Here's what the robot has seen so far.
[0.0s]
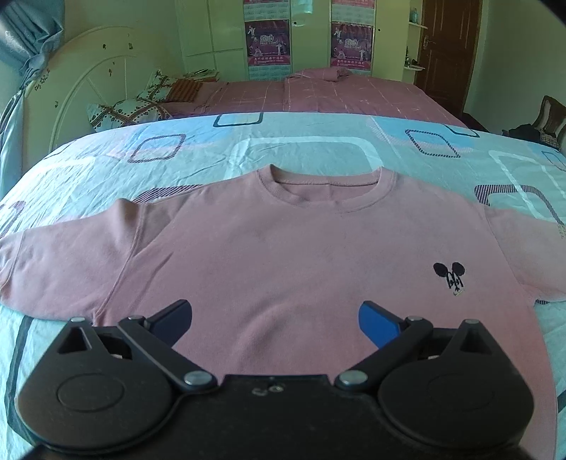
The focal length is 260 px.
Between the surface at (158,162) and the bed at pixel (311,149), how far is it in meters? 0.270
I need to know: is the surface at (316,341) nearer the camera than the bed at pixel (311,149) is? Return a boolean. true
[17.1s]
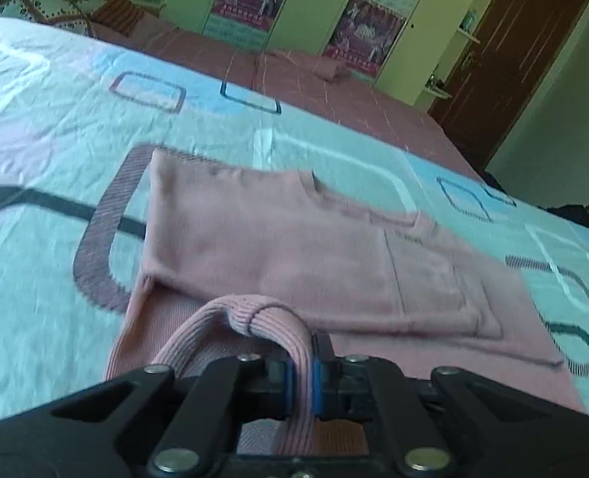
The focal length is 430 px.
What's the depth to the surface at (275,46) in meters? 2.405
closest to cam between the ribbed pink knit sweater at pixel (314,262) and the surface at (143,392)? surface at (143,392)
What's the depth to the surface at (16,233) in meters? 0.270
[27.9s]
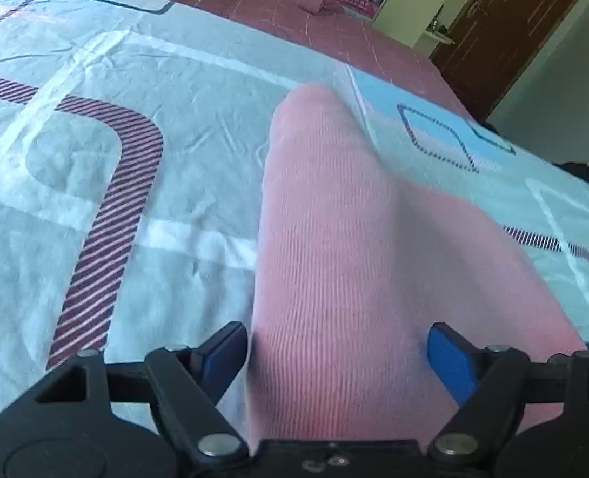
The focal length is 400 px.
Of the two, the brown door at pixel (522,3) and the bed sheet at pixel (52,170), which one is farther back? brown door
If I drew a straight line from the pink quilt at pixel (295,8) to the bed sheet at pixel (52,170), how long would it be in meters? 1.505
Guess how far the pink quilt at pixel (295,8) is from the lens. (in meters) 1.419
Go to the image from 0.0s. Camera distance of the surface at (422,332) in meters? 0.081
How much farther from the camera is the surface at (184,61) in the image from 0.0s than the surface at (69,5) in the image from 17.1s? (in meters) 0.864
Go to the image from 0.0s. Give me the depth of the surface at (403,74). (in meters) 2.068
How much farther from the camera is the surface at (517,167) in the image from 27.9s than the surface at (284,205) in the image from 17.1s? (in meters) 0.088
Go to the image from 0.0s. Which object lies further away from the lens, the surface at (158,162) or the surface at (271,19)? surface at (271,19)
